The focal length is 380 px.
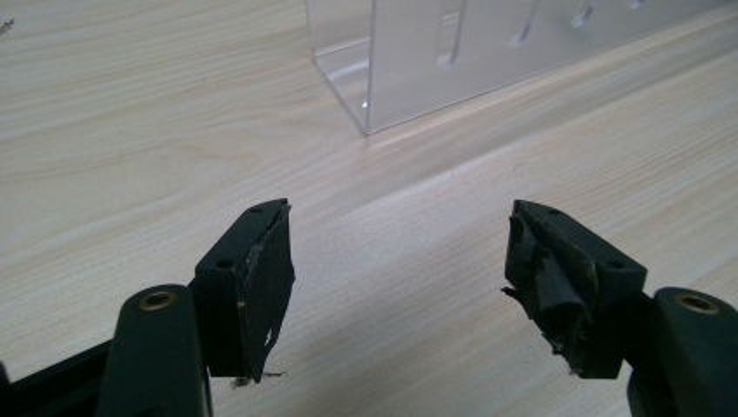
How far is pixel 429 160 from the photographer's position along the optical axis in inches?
6.94

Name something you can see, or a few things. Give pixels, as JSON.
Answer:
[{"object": "clear acrylic rack", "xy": [453, 59]}]

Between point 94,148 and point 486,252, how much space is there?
0.181 metres

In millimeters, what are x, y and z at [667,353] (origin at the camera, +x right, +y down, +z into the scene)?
(45, 22, 56)

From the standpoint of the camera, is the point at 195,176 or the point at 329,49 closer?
the point at 195,176

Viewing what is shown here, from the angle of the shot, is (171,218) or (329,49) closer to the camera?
(171,218)

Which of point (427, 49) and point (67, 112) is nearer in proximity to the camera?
point (427, 49)

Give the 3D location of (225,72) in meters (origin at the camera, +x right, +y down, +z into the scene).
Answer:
(-0.078, -0.074, 0.203)

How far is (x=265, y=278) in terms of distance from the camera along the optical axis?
0.262 feet

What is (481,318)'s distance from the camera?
5.43 inches

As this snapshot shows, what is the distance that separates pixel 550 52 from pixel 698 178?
92mm

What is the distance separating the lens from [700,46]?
0.753 feet

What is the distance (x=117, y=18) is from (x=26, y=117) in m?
0.085

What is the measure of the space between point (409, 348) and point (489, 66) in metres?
0.134

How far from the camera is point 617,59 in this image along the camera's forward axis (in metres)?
0.219

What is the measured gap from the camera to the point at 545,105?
7.82 inches

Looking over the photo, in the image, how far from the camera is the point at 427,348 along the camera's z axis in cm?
13.2

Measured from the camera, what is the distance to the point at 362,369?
128 millimetres
